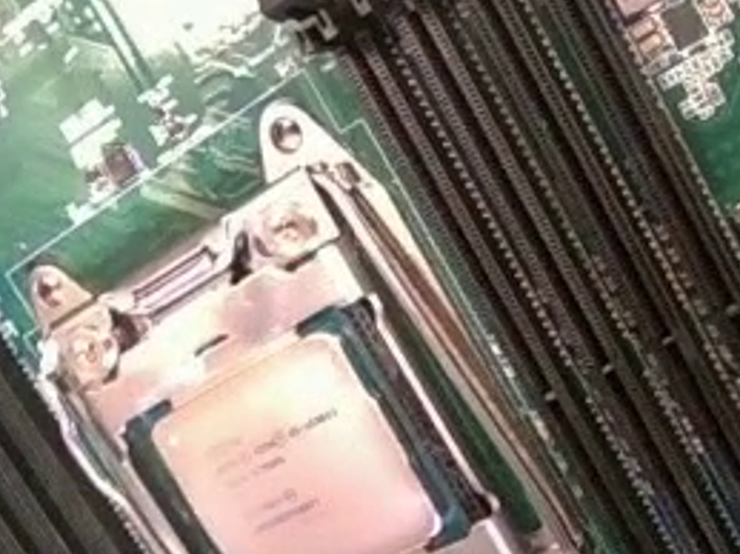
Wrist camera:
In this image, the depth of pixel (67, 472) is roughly 0.211 m.
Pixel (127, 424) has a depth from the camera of 0.197 m.
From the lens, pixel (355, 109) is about 0.173 m away.
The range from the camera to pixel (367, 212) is 0.176 m.
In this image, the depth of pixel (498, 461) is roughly 0.175 m.
